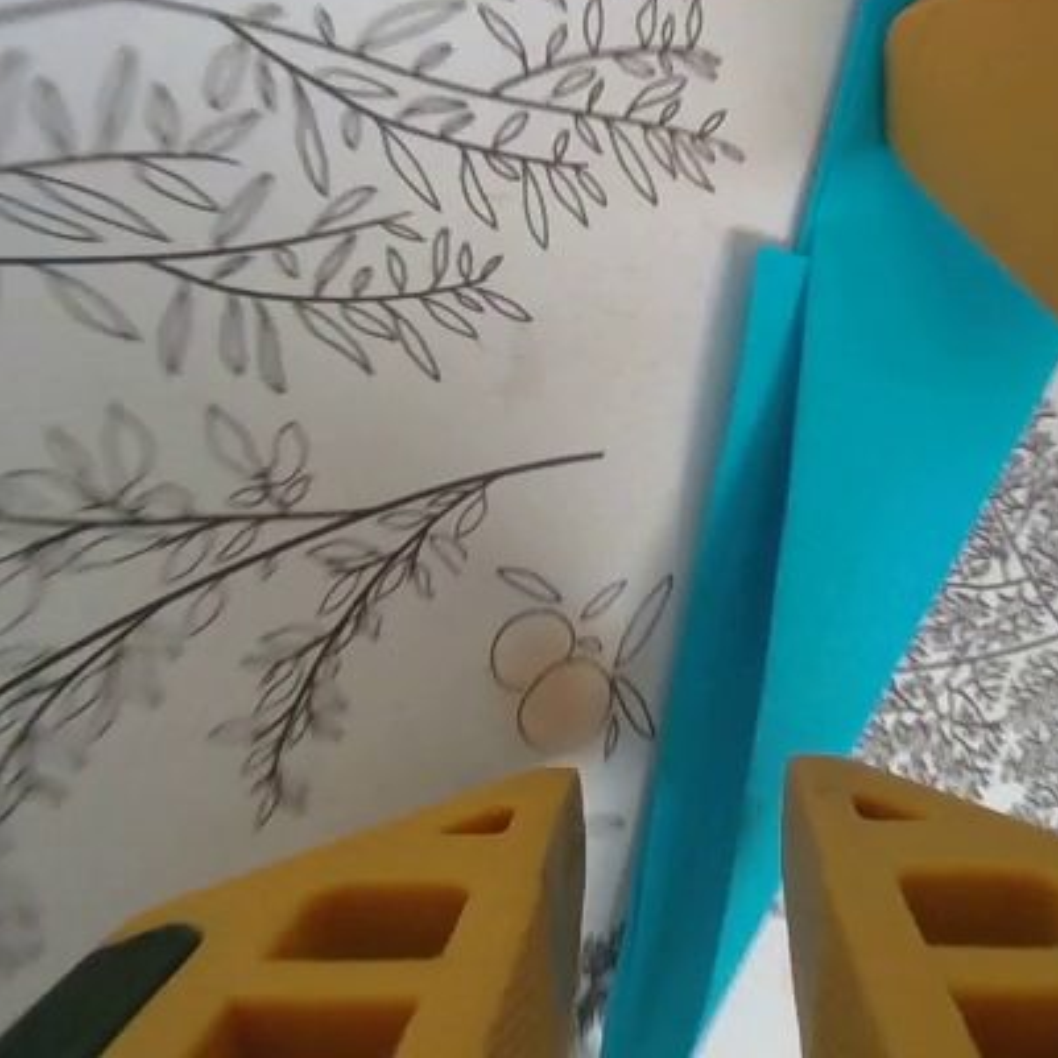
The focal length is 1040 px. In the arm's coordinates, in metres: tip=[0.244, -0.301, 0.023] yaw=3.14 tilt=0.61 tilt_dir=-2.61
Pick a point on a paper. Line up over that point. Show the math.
Paper: at (317, 159)
Spot straight below the gripper: (606, 747)
Gap right in the picture ≈ -0.025 m
Gap up in the picture ≈ 0.058 m
Picture right, in the arm's axes = (cos(yaw), sin(yaw)) = (cos(3.14), sin(3.14)) = (-1.000, 0.002)
Picture up, in the arm's axes = (-sin(yaw), cos(yaw)) = (-0.002, -1.000)
Move = gap right · picture right + gap up · picture up = -0.025 · (-1.000, 0.002) + 0.058 · (-0.002, -1.000) = (0.025, -0.058) m
Target = tip + move = (0.244, -0.301) + (0.025, -0.058) = (0.269, -0.359) m
Distance to move = √(0.025² + (-0.058)²) = 0.063 m
Lined up before moving (within 0.02 m)? 0.063 ≥ 0.02, so no
